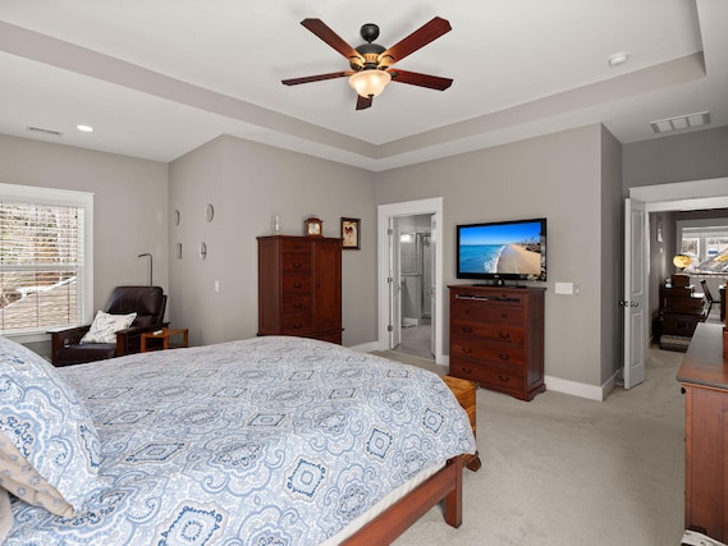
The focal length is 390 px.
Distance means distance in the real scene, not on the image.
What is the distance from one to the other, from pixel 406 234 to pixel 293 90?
5.03 meters

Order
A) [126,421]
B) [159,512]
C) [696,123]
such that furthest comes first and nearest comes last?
1. [696,123]
2. [126,421]
3. [159,512]

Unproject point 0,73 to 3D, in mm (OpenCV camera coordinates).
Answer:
(-2594, -1424, 2757)

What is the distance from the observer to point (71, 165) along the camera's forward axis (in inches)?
173

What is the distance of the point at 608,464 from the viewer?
261 cm

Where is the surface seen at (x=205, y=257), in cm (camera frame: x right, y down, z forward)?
(-177, -17, 436)

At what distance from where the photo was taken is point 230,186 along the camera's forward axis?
4096mm

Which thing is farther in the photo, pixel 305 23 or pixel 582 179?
pixel 582 179

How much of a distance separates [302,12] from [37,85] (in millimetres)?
2155

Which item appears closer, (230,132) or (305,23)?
(305,23)

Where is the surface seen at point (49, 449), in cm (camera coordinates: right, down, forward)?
(-75, 42, 93)

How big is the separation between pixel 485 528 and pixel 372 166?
4.48m

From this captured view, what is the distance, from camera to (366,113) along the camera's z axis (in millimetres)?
4025

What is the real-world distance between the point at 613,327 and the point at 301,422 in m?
3.96

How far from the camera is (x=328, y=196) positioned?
5098 millimetres

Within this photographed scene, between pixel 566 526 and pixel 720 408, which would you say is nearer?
pixel 720 408

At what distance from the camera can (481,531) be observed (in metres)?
1.97

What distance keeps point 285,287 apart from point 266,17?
96.4 inches

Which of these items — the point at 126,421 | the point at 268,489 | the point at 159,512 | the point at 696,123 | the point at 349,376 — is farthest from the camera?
the point at 696,123

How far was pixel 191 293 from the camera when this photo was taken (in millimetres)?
4619

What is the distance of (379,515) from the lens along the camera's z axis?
1523 millimetres

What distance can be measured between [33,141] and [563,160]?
555 cm

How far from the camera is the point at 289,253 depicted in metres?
4.18
